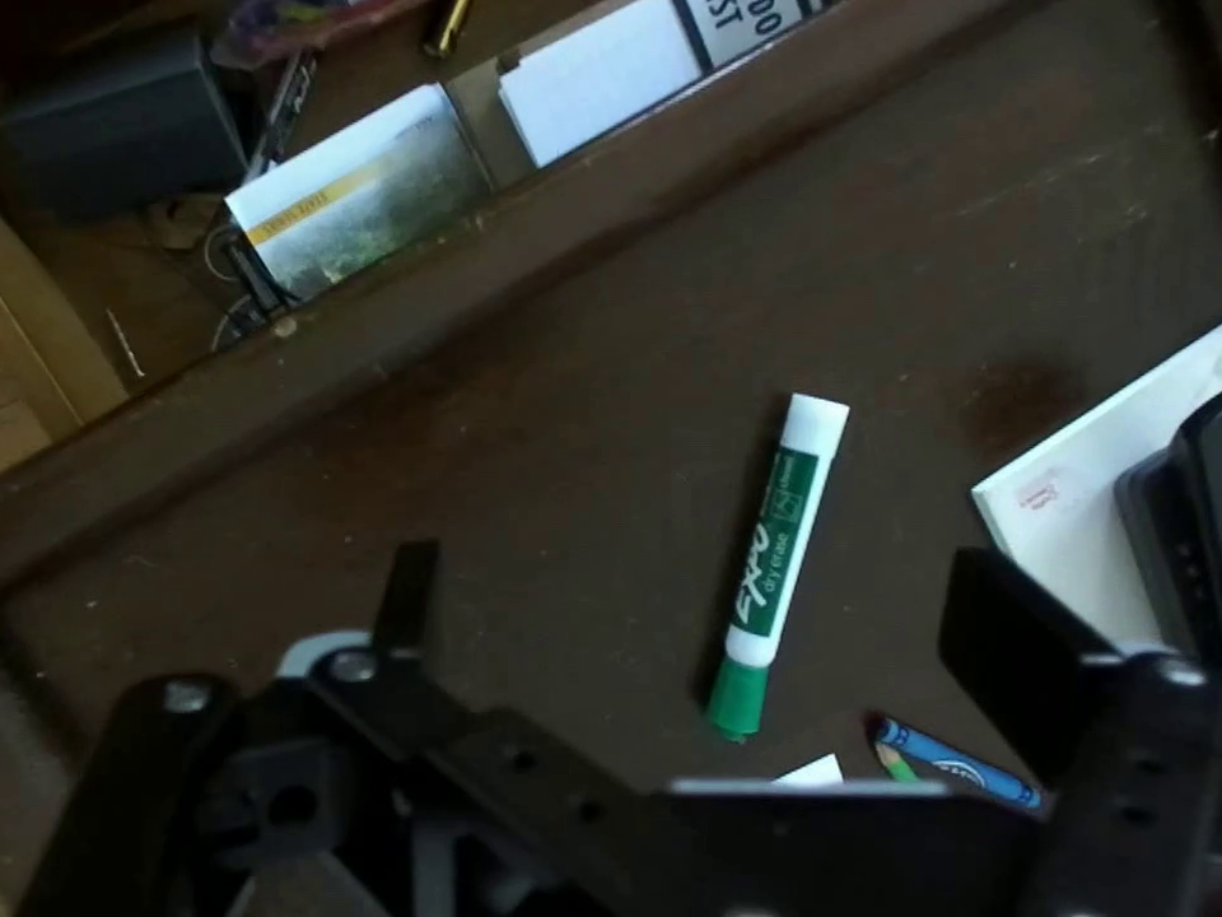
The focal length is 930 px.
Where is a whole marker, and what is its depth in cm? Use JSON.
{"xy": [782, 548], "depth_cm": 31.1}
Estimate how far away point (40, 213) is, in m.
0.368
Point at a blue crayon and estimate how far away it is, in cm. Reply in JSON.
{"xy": [959, 759], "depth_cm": 35.0}
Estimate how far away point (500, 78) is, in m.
0.354
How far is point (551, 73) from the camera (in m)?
0.358
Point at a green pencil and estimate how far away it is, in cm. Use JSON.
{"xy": [892, 759], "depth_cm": 35.0}
